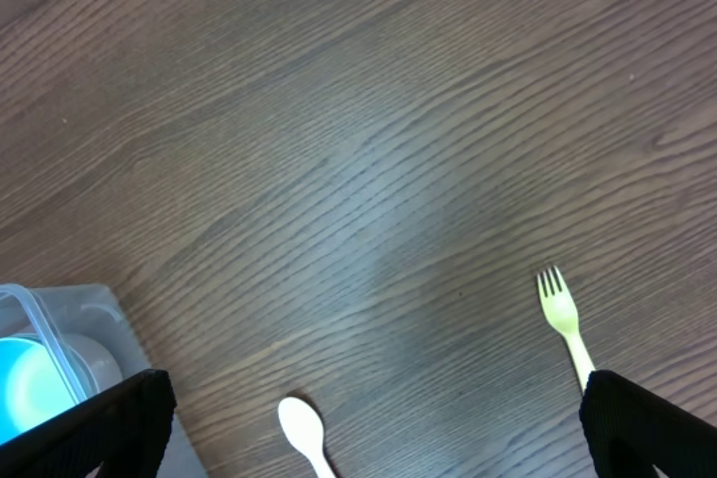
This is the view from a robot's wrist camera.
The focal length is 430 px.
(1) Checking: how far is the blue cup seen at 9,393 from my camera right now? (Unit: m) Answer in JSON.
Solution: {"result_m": 0.370}
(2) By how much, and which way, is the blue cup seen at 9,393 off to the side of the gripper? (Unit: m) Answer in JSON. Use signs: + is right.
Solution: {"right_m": -0.314}
